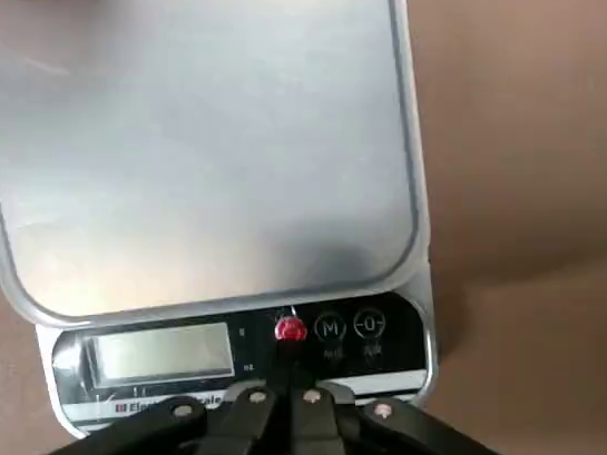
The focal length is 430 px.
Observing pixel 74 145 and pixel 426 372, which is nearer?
pixel 74 145

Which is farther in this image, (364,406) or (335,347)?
(335,347)

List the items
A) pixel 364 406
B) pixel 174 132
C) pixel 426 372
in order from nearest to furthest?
pixel 364 406 < pixel 174 132 < pixel 426 372

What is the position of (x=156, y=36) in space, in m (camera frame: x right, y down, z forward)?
(-0.046, -0.060, 0.135)

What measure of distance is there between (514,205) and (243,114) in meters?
0.113

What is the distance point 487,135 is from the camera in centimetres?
16.8

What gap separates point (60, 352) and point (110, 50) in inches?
4.41

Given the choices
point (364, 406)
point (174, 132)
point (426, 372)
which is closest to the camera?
point (364, 406)

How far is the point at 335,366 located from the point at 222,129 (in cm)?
9.5

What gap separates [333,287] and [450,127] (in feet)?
0.265

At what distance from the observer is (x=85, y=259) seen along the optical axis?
0.478ft

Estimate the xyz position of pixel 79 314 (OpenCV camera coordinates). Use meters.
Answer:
(-0.075, 0.029, 0.149)

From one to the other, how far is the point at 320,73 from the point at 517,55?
86 millimetres

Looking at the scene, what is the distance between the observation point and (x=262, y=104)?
136 mm

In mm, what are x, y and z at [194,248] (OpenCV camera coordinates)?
(-36, 7, 143)

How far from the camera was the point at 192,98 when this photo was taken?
137 millimetres

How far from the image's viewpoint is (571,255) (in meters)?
0.172

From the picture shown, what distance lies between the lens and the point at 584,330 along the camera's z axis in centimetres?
17.6

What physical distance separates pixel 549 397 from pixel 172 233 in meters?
0.169

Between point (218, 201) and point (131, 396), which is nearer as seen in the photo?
point (218, 201)

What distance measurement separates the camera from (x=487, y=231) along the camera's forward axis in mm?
173

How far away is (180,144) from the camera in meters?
0.139

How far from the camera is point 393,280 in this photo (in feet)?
0.463
